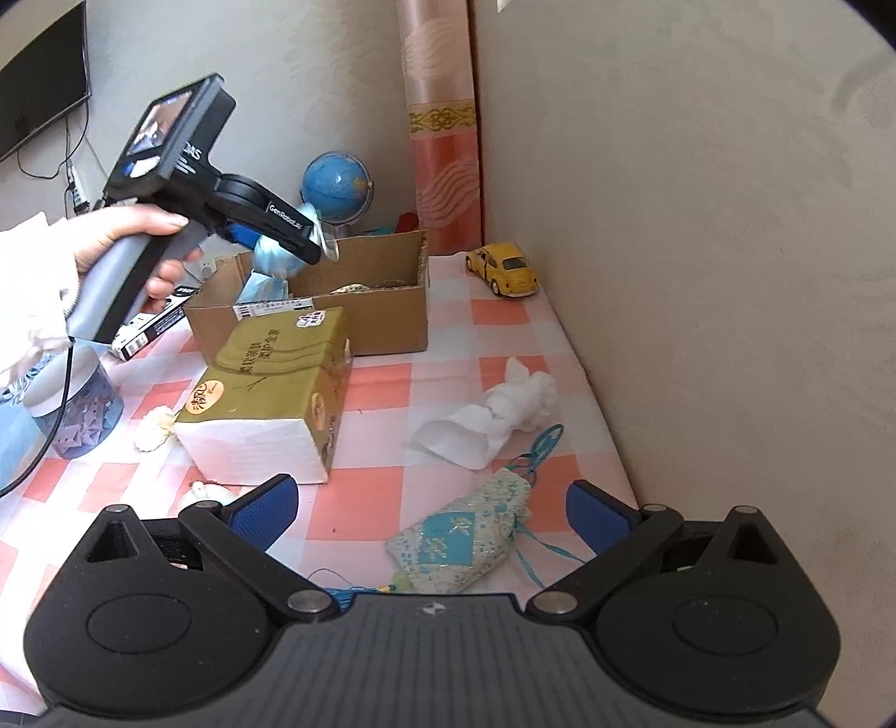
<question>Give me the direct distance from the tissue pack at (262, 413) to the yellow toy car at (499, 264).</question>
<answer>Around 30.2 cm</answer>
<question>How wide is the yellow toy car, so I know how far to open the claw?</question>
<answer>Around 5.1 cm</answer>
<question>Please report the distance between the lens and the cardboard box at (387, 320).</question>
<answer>Around 34.2 cm</answer>
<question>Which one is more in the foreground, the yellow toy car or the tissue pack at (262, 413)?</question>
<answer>The tissue pack</answer>
